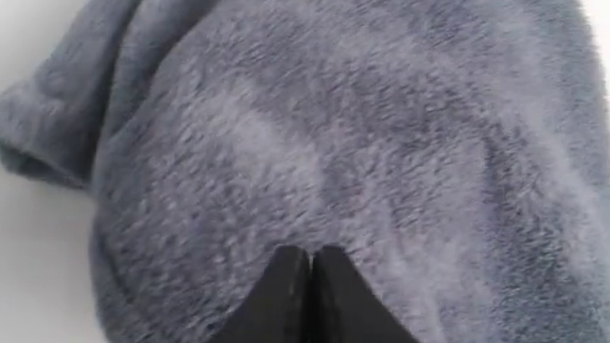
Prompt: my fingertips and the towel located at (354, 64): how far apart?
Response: Distance is 9.8 centimetres.

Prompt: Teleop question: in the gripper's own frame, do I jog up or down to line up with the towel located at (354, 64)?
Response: You'd move up.

